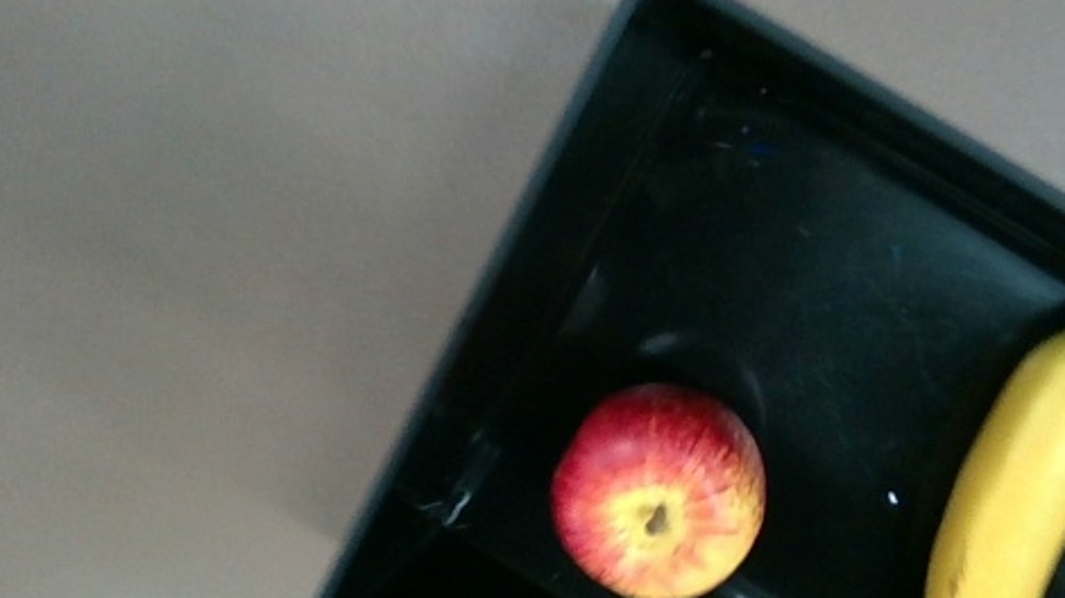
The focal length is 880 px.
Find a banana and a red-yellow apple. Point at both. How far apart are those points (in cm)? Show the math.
Banana: at (1050, 438), depth ≈ 28.6 cm
Red-yellow apple: at (660, 472), depth ≈ 28.0 cm
Gap across the image ≈ 12.8 cm
Depth gap = 28.6 - 28.0 = 0.6 cm
Straight-line distance = √(gap across the image² + depth gap²) = √(12.8² + 0.6²) = 12.8 cm
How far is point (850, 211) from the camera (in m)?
0.31
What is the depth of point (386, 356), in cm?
36.0
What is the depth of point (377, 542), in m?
0.29
